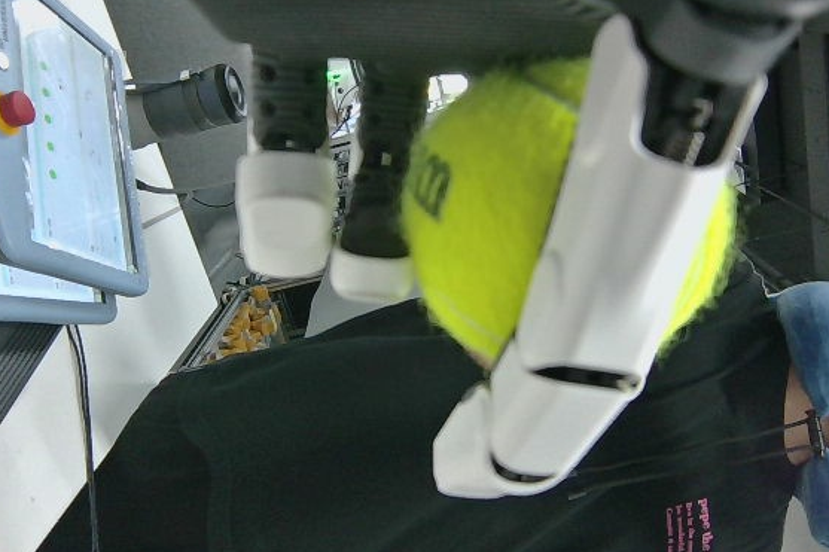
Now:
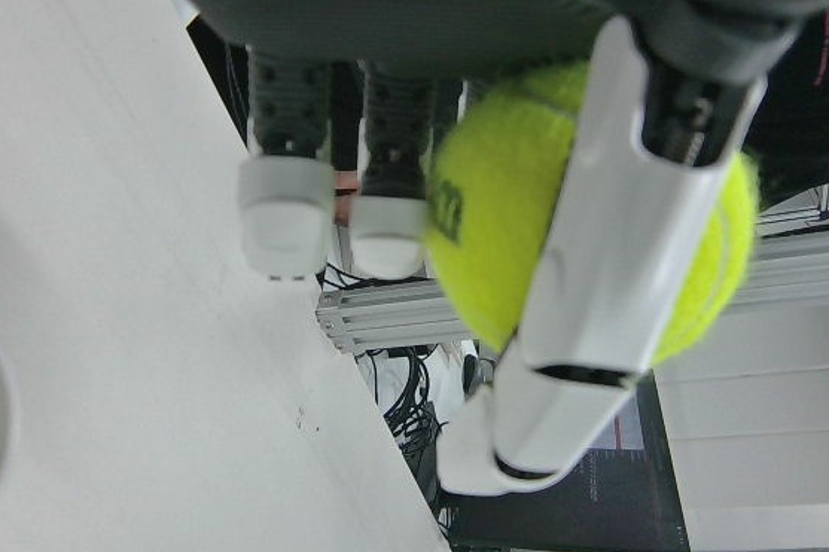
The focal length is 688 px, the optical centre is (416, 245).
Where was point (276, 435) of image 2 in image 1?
out of view
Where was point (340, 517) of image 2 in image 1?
out of view
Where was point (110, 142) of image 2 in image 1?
out of view
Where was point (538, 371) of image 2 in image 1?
on the gripper
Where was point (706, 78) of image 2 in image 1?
on the gripper
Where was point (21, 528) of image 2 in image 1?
out of view
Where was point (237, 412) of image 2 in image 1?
out of view
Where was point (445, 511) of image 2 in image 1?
out of view
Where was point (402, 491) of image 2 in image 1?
out of view
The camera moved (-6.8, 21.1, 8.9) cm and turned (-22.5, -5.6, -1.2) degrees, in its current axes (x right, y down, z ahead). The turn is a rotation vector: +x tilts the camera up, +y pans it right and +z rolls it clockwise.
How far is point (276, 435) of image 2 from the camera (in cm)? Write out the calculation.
In image 1: out of view, so can't triangulate
Depth ~ 59.0 cm
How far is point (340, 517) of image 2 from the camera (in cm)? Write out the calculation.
In image 1: out of view, so can't triangulate
Depth ~ 68.7 cm
